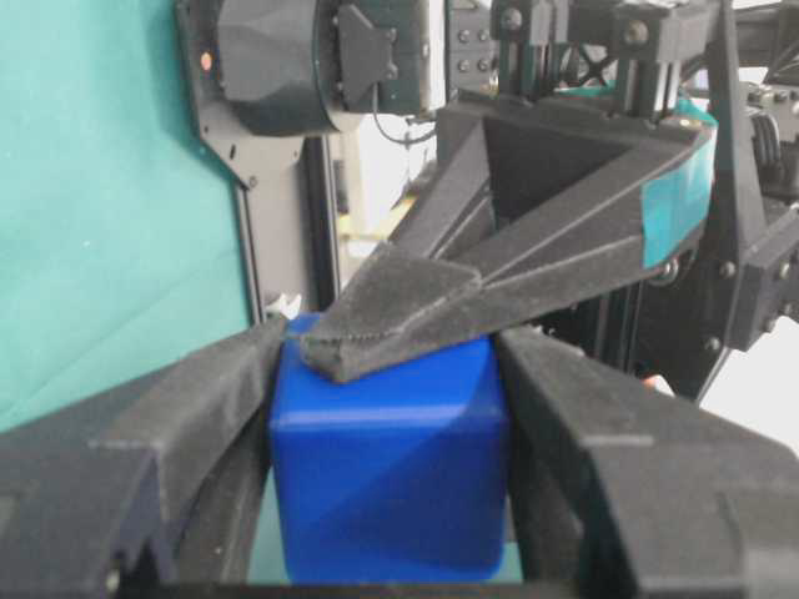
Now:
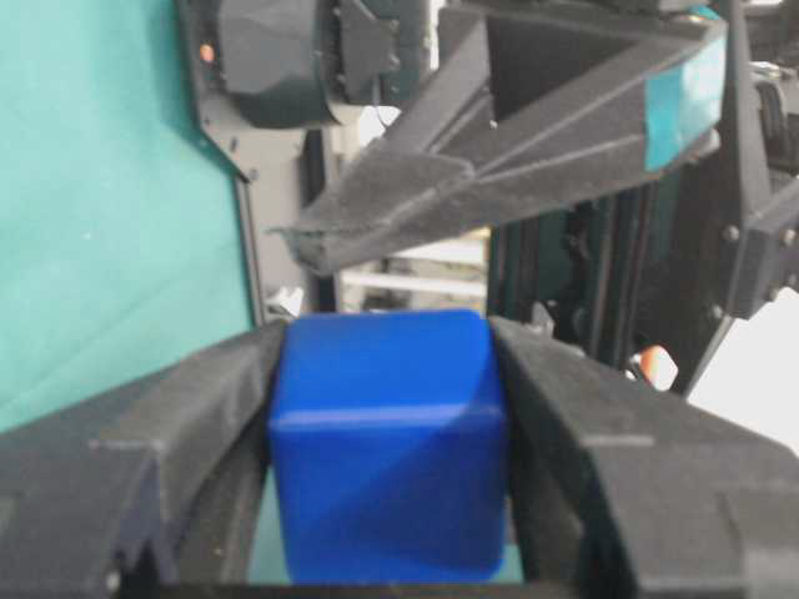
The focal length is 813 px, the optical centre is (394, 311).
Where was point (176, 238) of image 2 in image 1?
[175, 246]
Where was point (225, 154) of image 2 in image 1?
[224, 161]
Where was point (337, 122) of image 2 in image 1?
[337, 130]
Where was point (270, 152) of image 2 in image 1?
[269, 160]
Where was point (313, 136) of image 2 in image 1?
[313, 144]
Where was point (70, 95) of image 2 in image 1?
[70, 104]
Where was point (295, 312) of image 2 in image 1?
[294, 315]
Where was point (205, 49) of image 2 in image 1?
[205, 58]
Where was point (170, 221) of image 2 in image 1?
[169, 229]
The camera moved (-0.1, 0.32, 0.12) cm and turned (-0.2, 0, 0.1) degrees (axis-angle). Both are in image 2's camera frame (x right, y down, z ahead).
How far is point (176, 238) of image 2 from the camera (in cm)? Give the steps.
Match in image 1: (175, 246)
Lens distortion: small
With the camera's turn undone = (175, 246) rotated by (0.2, 0, -0.1) degrees = (175, 244)
Shift in y = 244 − 238 = 6 px, too small to triangulate
Estimated depth ≈ 55.1 cm
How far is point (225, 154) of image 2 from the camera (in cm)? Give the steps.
Match in image 1: (224, 161)
Lens distortion: small
With the camera's turn undone = (224, 161) rotated by (0.2, 0, -0.1) degrees = (224, 158)
Shift in y = 158 − 154 = 4 px, too small to triangulate
Estimated depth ≈ 56.3 cm
